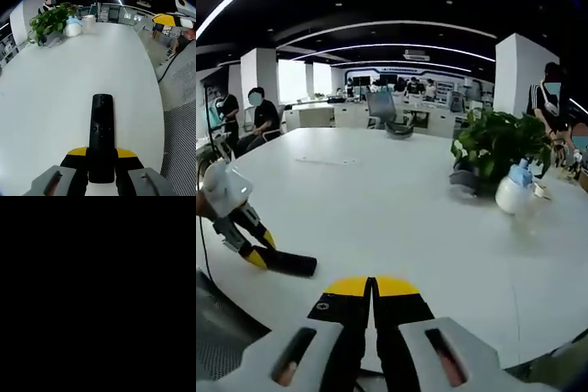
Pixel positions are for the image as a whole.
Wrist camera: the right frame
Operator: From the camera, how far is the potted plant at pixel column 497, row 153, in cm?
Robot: 47.0 cm.
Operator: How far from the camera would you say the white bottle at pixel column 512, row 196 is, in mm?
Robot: Maybe 428 mm.
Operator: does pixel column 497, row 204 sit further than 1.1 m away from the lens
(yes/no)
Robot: no
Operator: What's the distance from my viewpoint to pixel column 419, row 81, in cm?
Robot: 469.3 cm, roughly.
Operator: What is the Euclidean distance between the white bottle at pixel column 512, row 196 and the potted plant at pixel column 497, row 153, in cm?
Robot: Just about 13.6 cm.
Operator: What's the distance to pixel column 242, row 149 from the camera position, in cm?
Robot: Approximately 181.1 cm.
